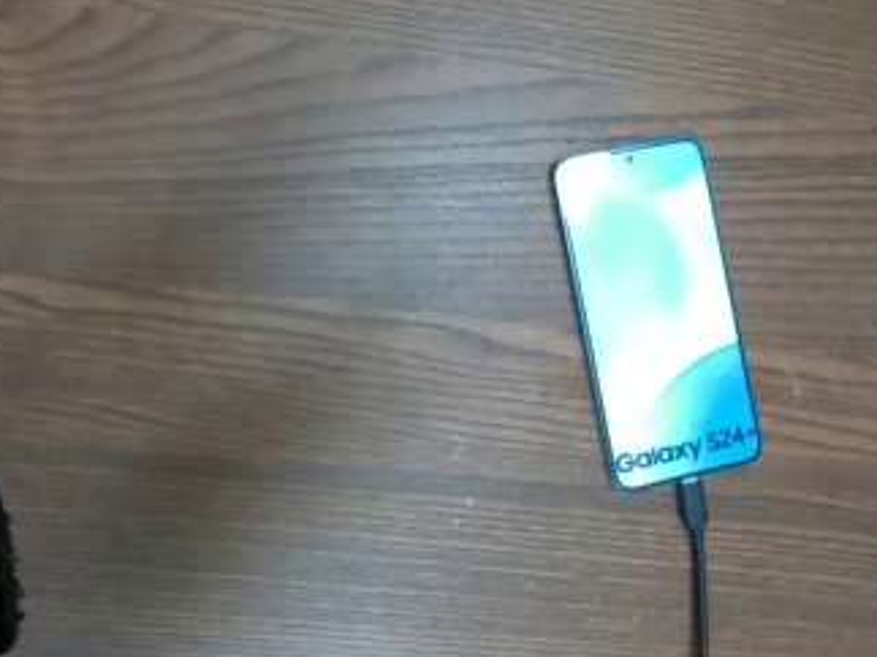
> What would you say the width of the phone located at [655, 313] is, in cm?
7.4 centimeters
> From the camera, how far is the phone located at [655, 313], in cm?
41.5 centimeters
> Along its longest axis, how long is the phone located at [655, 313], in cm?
15.7 centimeters
